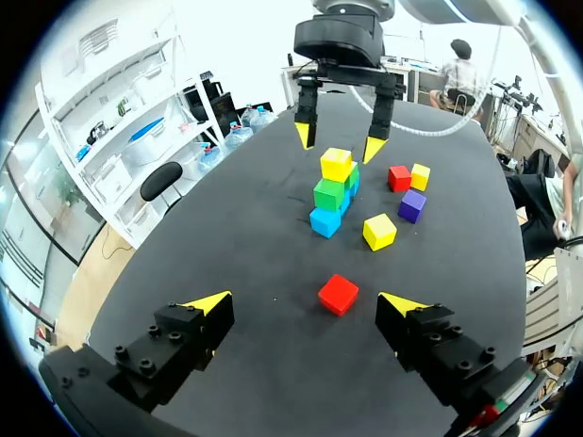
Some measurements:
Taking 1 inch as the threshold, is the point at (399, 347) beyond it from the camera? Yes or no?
yes

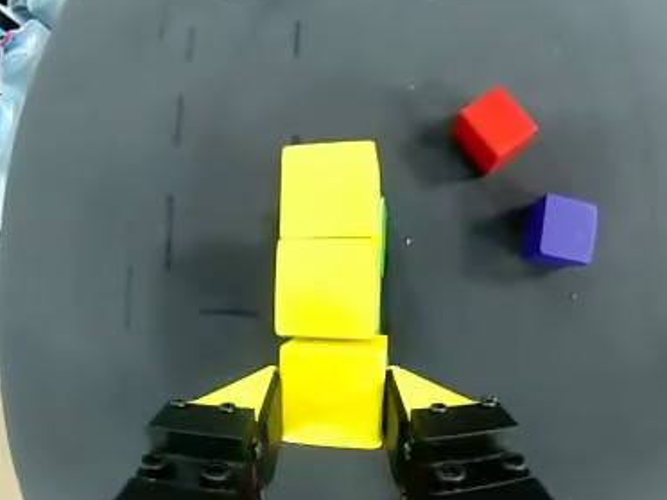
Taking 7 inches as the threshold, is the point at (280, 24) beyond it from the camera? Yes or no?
yes

